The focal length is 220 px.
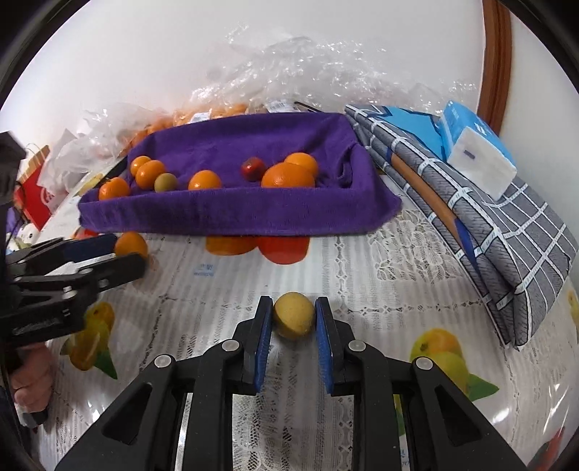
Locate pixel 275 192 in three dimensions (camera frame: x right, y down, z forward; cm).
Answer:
(-1.2, -3.7, 14.9)

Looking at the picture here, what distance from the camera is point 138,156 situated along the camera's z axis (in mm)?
262

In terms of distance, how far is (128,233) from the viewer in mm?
146

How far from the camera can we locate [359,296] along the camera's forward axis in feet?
0.44

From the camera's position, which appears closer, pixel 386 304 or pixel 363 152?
pixel 386 304

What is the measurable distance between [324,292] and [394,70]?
47.1cm

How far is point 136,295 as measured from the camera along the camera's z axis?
5.44 inches

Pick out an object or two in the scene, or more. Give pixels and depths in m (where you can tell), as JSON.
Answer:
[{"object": "folded checked cloth", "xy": [506, 232]}, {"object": "blue tissue pack", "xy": [477, 152]}, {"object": "small yellow-green fruit", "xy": [293, 315], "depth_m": 0.107}, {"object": "lace tablecloth", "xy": [362, 275]}]

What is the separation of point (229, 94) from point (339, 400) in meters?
0.49

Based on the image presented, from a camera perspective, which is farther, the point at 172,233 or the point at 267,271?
the point at 172,233

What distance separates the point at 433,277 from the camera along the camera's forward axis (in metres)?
0.14

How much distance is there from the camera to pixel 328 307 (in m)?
0.11

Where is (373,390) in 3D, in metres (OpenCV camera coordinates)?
(0.024, 0.043, 0.055)

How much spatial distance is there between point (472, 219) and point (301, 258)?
0.431ft

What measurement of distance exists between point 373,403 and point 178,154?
1.180ft

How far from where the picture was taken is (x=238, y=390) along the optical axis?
0.214 ft

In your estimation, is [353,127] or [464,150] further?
[353,127]

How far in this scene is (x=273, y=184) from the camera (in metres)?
0.16
